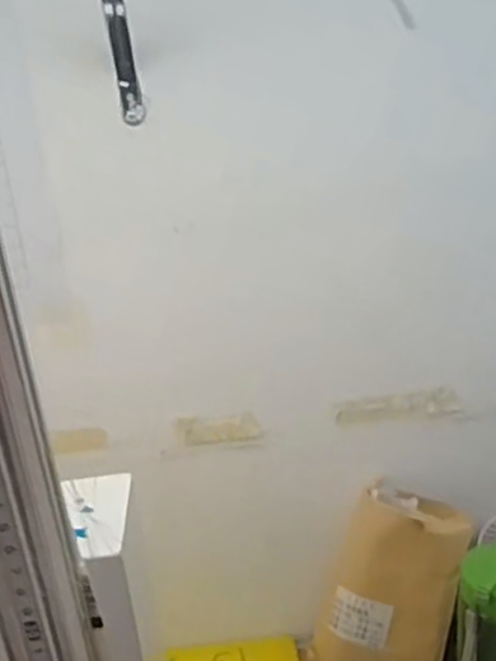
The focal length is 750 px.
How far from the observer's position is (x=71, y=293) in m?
0.677

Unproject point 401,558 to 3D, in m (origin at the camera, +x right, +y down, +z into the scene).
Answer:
(0.141, 0.213, 0.670)

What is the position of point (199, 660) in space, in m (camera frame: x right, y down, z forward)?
(-0.051, 0.349, 0.743)

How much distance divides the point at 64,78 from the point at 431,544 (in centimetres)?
50.1

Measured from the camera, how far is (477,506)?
0.730m

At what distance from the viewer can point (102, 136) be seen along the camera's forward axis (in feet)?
2.102

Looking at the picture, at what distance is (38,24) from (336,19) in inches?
9.32

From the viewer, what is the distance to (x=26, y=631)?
0.947 feet

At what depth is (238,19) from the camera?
0.639 m

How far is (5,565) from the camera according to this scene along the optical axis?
0.279 metres

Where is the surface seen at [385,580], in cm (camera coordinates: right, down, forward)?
(12.9, 23.7, 67.9)

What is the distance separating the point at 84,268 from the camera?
0.675 m

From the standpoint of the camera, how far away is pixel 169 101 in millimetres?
650

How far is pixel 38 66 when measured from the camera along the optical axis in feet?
2.039
